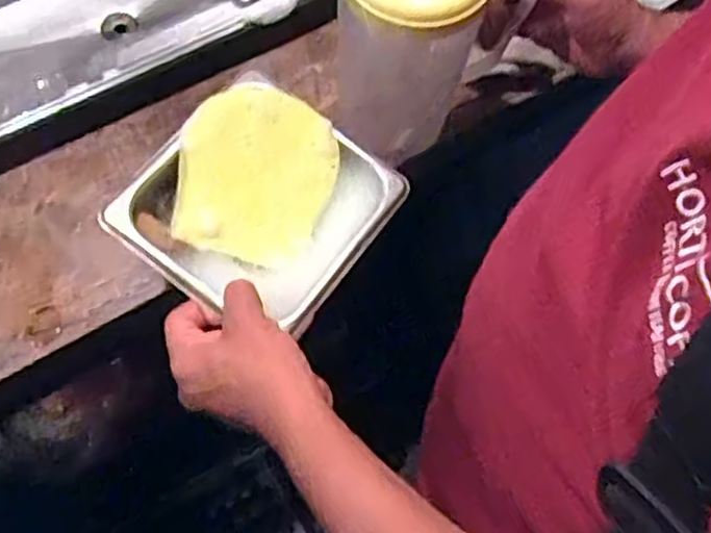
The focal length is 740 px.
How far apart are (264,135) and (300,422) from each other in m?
0.212

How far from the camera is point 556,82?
70.4 cm

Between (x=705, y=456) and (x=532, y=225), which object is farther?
(x=532, y=225)

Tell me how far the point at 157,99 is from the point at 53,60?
0.354 ft

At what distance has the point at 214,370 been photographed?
45.3cm

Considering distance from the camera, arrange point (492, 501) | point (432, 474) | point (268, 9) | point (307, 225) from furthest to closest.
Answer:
1. point (268, 9)
2. point (432, 474)
3. point (307, 225)
4. point (492, 501)

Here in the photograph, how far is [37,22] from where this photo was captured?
679 mm

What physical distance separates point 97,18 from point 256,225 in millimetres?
316

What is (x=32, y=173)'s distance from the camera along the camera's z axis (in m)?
0.644

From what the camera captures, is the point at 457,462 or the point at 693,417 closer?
the point at 693,417

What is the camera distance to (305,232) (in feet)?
1.798

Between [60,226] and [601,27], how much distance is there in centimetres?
46.3

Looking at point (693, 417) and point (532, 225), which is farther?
point (532, 225)

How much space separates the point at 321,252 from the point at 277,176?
0.064 meters

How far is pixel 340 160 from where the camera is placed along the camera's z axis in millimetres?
552

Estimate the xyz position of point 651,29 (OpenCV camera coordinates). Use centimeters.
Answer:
(21.3, -17.1, 54.2)

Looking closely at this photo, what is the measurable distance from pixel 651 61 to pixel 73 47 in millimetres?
529

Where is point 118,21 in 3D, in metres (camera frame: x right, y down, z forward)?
(-0.225, -0.232, 0.698)

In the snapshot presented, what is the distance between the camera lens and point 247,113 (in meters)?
0.528

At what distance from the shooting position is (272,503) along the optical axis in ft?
4.322

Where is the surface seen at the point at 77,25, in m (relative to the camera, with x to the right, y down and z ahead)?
(-0.263, -0.228, 0.693)

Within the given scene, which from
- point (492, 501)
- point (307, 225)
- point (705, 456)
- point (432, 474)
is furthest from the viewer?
point (432, 474)

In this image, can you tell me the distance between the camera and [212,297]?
50.0 centimetres
